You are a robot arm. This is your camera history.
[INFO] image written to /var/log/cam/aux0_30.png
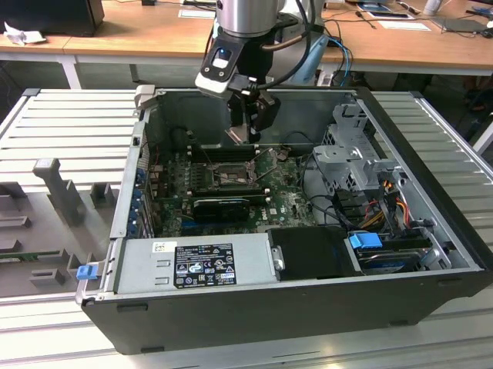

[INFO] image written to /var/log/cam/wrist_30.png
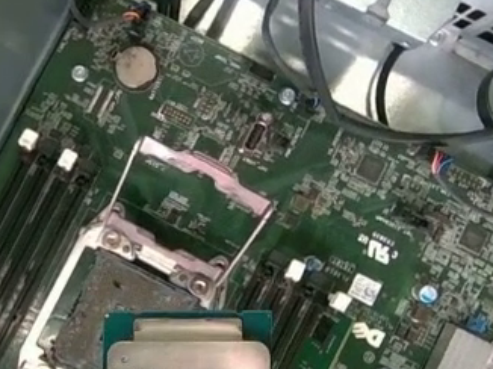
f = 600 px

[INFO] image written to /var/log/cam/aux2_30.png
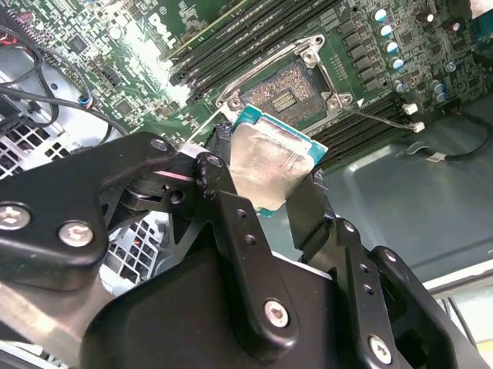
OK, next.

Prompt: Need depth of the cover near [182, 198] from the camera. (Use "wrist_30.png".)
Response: about 0.287 m

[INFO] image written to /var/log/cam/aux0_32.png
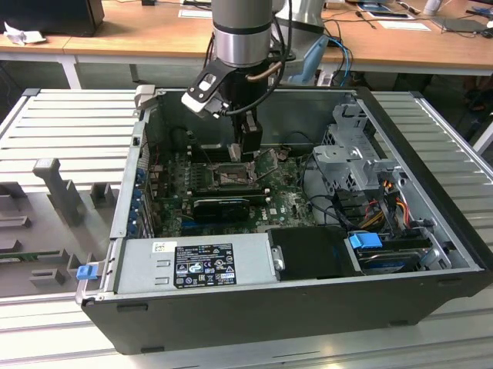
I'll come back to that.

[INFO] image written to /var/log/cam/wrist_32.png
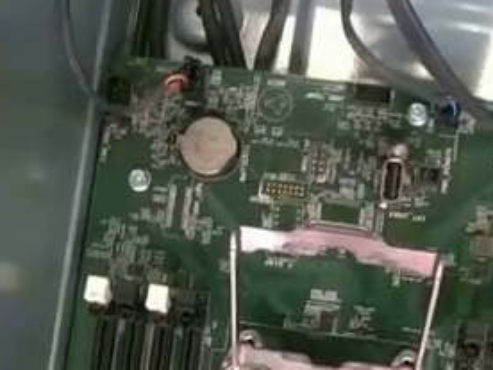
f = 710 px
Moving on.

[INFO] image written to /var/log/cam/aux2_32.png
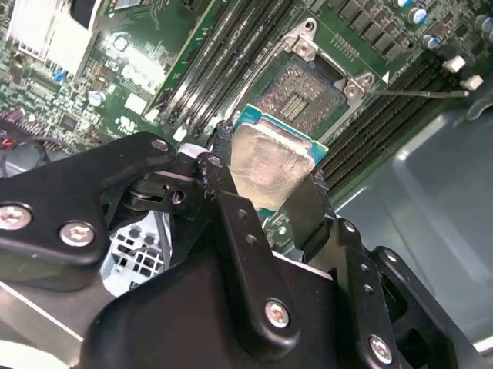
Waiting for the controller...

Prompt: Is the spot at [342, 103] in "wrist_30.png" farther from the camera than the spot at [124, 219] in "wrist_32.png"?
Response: yes

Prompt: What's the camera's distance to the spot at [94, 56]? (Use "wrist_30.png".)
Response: about 0.284 m

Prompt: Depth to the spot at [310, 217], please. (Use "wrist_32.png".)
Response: about 0.249 m

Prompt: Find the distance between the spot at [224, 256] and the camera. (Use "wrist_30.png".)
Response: about 0.289 m

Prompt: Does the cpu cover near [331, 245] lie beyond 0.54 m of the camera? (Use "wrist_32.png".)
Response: no

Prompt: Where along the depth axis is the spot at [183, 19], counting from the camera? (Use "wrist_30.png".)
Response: about 0.306 m

